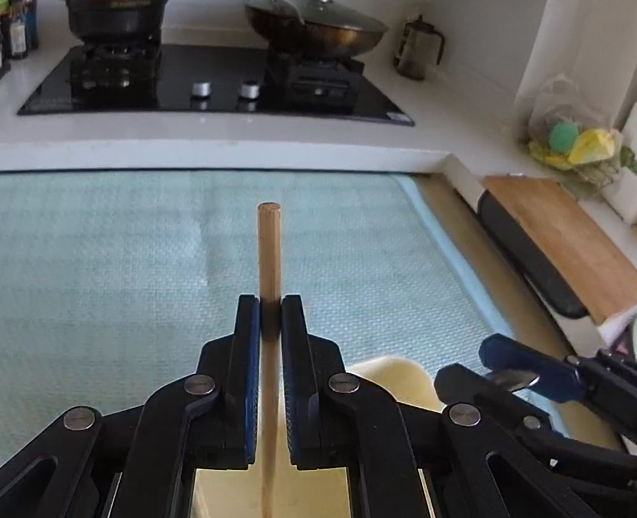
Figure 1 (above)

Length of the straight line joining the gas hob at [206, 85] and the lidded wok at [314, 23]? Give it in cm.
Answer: about 22.8 centimeters
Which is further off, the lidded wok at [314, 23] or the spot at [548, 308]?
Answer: the lidded wok at [314, 23]
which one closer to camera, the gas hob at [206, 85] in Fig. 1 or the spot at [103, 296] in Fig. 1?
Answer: the spot at [103, 296] in Fig. 1
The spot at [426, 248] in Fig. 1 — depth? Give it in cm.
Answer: about 56.4 centimeters
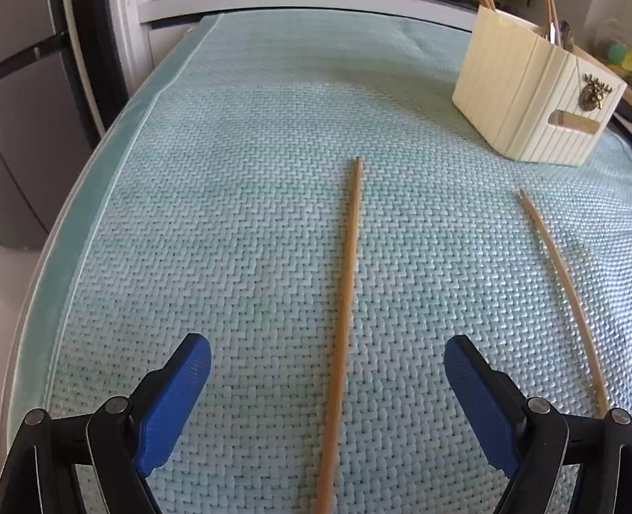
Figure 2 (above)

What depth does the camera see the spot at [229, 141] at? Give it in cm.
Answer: about 24.5 centimeters
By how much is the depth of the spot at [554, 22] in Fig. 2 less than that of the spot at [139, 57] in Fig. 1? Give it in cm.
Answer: 40.0 centimeters
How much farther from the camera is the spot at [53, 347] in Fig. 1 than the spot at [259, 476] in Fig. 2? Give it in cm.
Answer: 19.9 centimeters
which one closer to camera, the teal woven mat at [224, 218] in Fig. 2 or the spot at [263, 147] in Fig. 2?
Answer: the teal woven mat at [224, 218] in Fig. 2
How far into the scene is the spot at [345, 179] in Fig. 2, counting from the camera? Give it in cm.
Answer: about 22.7 centimeters
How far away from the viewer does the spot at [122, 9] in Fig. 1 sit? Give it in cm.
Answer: about 53.5 centimeters
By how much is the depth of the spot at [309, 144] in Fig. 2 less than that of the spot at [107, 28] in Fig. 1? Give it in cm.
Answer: 30.6 centimeters
